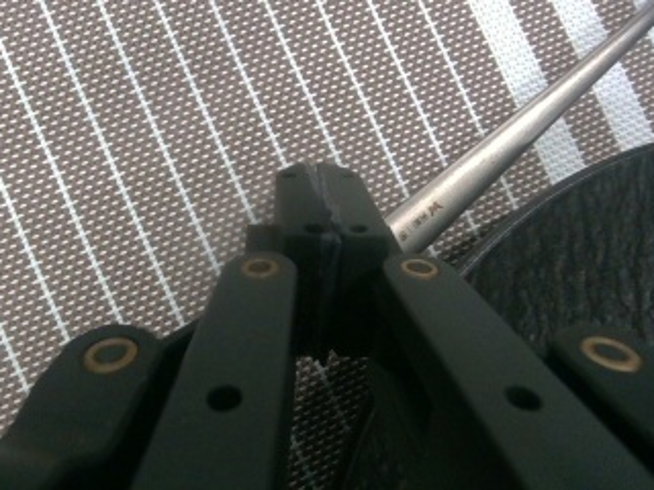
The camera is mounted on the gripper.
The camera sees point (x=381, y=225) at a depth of 9cm.
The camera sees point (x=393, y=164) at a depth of 11cm.
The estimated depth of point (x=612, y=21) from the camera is 13cm.
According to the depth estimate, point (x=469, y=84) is 12cm from the camera.
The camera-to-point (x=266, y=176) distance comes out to 11cm.
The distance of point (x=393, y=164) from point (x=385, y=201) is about 1cm.
